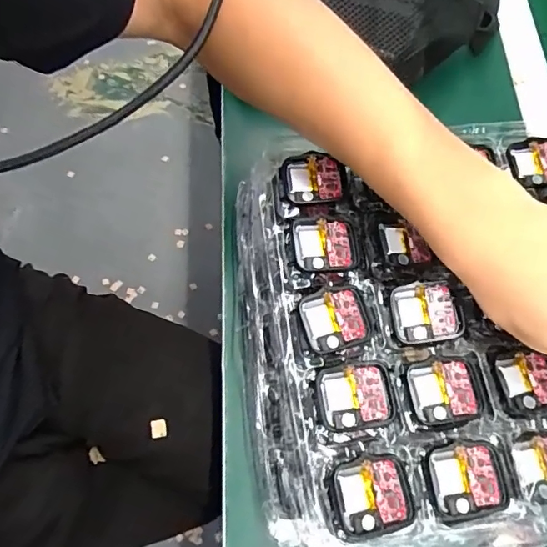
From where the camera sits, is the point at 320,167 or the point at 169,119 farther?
the point at 169,119

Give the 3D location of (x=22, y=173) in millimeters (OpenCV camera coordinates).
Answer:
(-633, -253, 1216)

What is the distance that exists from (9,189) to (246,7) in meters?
1.12

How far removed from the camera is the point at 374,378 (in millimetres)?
283

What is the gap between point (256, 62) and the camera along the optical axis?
28.3cm

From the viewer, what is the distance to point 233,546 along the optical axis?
343 mm

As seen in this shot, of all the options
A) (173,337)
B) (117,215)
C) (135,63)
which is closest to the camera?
(173,337)

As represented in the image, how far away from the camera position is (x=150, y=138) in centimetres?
126.8

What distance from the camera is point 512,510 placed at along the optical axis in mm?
266

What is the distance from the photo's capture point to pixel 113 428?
47.1cm

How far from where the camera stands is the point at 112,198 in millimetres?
1227

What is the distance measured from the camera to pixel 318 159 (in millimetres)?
334

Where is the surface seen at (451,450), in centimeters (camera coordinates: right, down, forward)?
(10.2, 10.1, 27.6)

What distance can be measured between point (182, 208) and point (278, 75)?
0.97 m

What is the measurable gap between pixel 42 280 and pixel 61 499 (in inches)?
8.93

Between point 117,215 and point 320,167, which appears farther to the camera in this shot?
point 117,215

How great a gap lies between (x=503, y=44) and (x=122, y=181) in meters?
0.96

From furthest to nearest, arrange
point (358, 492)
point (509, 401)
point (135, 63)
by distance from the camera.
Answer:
point (135, 63)
point (509, 401)
point (358, 492)

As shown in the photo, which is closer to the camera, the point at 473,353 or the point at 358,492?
the point at 358,492

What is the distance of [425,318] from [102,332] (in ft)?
1.09

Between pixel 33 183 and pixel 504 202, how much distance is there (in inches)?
48.06

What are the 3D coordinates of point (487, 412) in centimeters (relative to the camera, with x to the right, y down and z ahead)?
(12.5, 8.1, 28.3)

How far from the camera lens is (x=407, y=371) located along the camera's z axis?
11.58 inches
